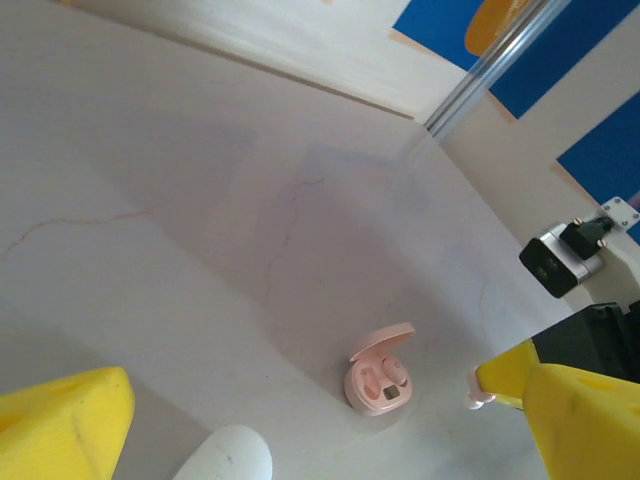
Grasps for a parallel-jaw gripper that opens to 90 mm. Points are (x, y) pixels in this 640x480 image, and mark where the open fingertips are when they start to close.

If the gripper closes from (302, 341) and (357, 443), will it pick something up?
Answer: No

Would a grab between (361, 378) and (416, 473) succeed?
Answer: No

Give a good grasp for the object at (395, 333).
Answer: [[355, 323], [406, 411]]

